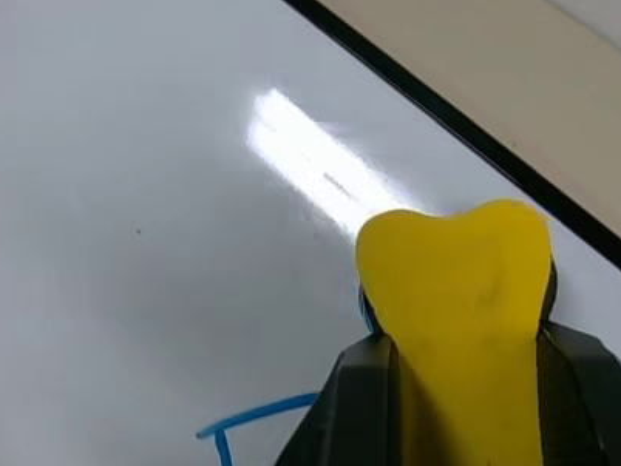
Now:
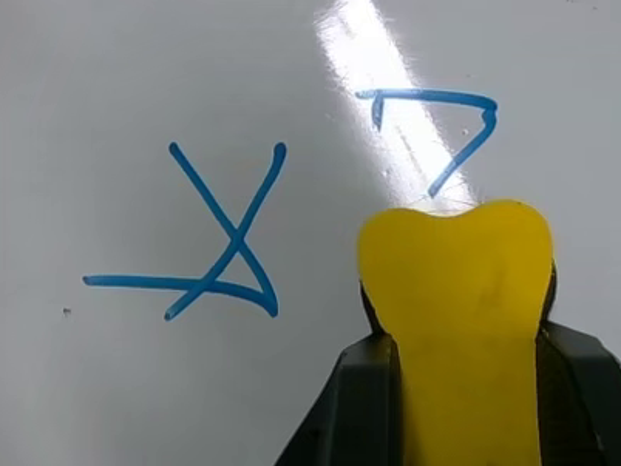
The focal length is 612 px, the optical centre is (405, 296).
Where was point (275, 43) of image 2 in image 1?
[110, 410]
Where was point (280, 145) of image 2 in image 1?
out of view
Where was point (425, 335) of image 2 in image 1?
moved
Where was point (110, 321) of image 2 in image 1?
out of view
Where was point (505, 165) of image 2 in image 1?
hidden
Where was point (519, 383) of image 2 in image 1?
moved
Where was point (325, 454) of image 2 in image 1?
on the gripper
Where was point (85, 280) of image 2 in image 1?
out of view
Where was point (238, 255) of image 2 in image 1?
out of view
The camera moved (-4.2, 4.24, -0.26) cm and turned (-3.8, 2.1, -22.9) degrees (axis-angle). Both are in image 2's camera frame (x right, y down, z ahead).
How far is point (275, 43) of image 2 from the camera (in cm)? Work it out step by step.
Match in image 1: (110, 410)
Lens distortion: small
Corrected for the turn = (110, 410) rotated by (3.8, -2.1, 22.9) degrees = (70, 242)
Disparity in x = 70 − 275 = -205 px
Pixels from centre = 70 − 405 = -335 px
Depth = (focal length × move right − pixels from centre × move ahead) ÷ disparity = (612 × (-4.2) − (-335) × (-0.26)) ÷ (-205) = (-2570.4 − 87.1) ÷ (-205) = -2657.5 ÷ (-205) = 13.0 cm
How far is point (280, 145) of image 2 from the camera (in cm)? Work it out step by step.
Match in image 1: out of view, so can't triangulate
Depth by eye ≈ 12.5 cm
